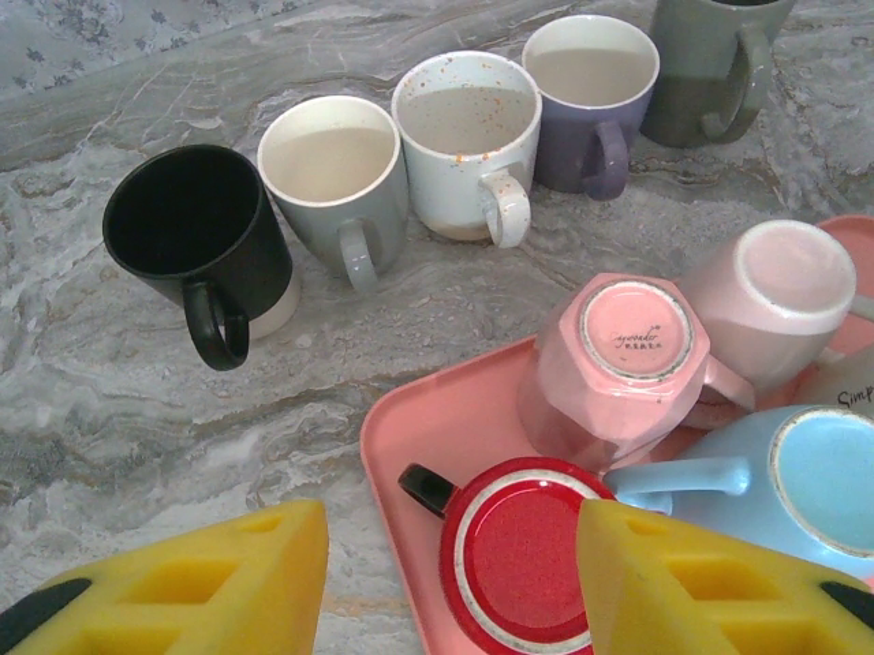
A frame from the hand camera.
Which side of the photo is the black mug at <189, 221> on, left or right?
Left.

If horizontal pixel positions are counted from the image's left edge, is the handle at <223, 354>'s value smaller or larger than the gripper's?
Smaller.

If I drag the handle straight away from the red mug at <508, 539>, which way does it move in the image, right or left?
Left.

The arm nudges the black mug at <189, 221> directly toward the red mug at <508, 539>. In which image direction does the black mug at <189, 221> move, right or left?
Right.

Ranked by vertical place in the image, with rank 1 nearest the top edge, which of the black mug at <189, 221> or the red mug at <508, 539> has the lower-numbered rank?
The black mug.

